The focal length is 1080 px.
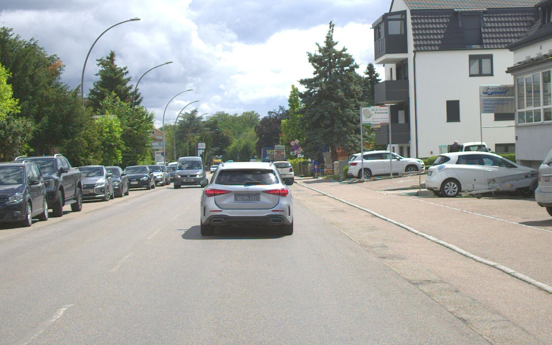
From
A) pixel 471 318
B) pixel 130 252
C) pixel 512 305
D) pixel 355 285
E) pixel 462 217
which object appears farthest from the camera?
pixel 462 217

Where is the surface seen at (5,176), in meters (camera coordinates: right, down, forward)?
(-7.17, 0.11, 28.50)

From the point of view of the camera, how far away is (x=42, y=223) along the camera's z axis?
2709 centimetres

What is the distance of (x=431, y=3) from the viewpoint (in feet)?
227

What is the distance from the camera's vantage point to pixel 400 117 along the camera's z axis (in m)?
72.5

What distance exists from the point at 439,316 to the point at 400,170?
4984 centimetres

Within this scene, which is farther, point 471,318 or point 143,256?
point 143,256

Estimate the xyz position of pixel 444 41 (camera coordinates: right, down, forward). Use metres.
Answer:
(10.53, -8.15, 67.34)

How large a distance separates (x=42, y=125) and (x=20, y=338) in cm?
3495

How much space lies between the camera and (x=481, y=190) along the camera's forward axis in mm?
34239

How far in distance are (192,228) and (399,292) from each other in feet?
37.8

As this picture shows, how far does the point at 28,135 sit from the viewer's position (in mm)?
42411

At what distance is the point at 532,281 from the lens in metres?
13.2

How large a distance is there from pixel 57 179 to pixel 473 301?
21056 millimetres

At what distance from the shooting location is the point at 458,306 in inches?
431

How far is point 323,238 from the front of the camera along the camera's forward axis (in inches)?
792

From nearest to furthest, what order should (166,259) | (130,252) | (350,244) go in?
(166,259)
(130,252)
(350,244)

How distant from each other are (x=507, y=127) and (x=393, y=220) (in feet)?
142

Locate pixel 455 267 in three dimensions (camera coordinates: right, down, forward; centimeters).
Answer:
(245, 129, 1469)

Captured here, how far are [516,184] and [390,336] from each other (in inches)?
988

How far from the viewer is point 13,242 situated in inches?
809

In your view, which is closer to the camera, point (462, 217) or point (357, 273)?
point (357, 273)

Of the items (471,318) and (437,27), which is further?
(437,27)
